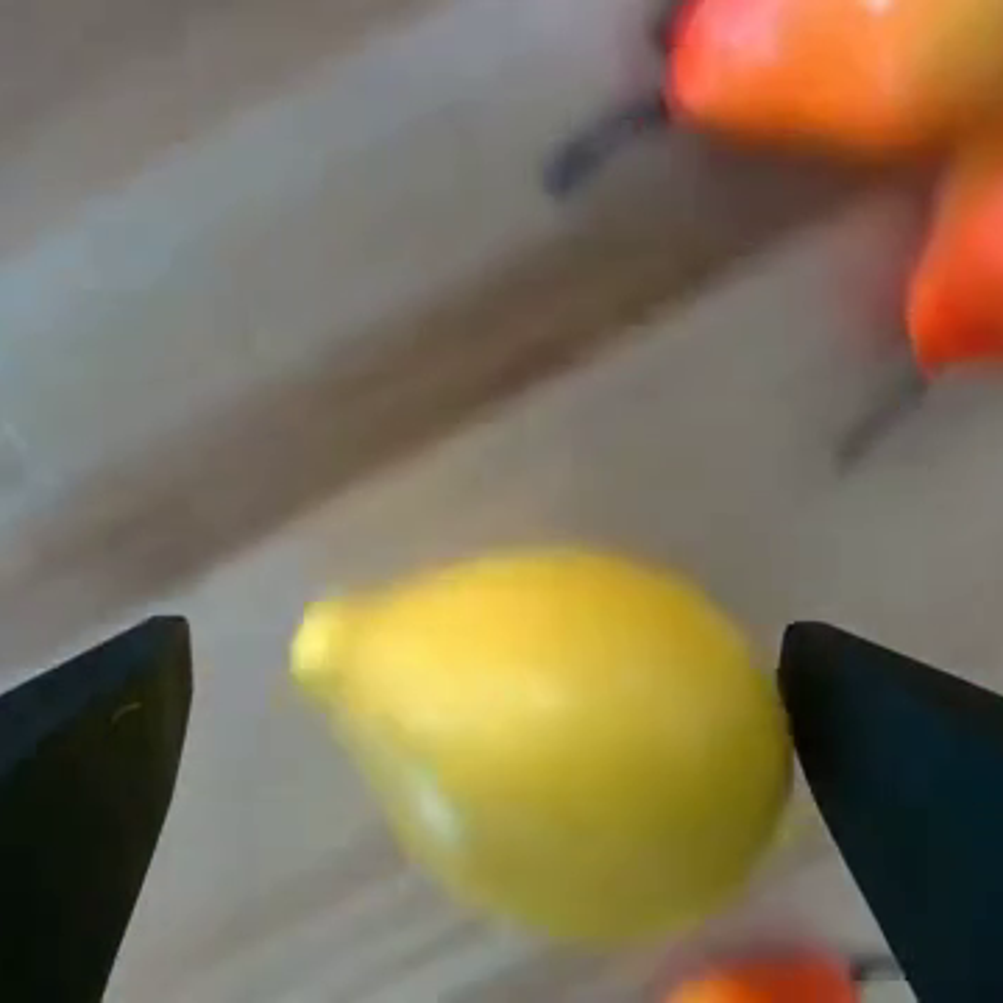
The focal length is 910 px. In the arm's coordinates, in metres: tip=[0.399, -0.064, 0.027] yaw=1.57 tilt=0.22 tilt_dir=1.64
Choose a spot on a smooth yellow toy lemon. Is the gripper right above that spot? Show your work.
Smooth yellow toy lemon: pixel (539, 683)
Spot straight below the gripper: (482, 665)
Error right in the picture ≈ -0.001 m
Error up in the picture ≈ 0.008 m
Picture right, in the arm's axes = (cos(yaw), sin(yaw)) = (cos(1.57), sin(1.57)) = (0.001, 1.000)
Picture up, in the arm's axes = (-sin(yaw), cos(yaw)) = (-1.000, 0.001)
Move = error right × picture right + error up × picture up = -0.001 × (0.001, 1.000) + 0.008 × (-1.000, 0.001) = (-0.008, -0.001) m
New position = tip + move = (0.399, -0.064) + (-0.008, -0.001) = (0.391, -0.065) m
Distance to move = √((-0.008)² + (-0.001)²) = 0.008 m
Lined up (within 0.02 m)? 0.008 < 0.02, so yes
